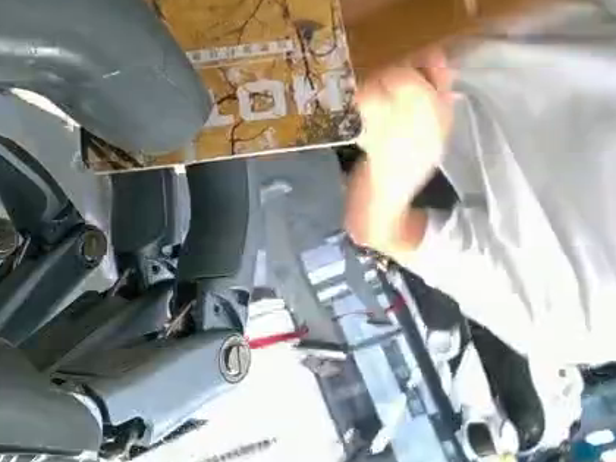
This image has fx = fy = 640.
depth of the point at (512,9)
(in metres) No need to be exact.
0.23 meters
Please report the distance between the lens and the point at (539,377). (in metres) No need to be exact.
1.92 meters
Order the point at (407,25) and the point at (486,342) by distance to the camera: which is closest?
the point at (407,25)
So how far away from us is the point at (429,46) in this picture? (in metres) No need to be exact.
0.23 meters
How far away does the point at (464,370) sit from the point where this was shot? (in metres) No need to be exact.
1.89 meters
